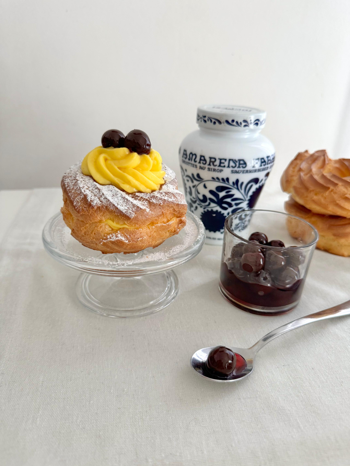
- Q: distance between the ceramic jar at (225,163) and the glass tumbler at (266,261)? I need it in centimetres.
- About 11.8 centimetres, straight-line.
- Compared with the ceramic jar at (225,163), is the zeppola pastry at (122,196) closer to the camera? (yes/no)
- yes
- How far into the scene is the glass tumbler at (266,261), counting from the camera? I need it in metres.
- 0.307 metres or so.
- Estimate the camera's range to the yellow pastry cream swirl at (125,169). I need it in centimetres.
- Depth: 32.3 centimetres.
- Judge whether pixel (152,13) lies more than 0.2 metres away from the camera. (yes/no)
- yes
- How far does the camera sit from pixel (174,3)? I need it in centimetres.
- I'd estimate 48.6 centimetres.
